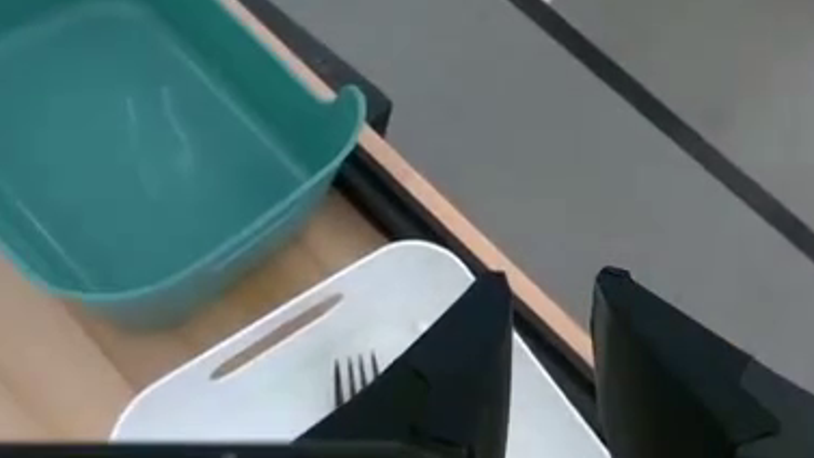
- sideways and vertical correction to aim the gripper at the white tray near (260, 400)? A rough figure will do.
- left 108 mm; down 136 mm
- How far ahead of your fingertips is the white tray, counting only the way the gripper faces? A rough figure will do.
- 145 mm
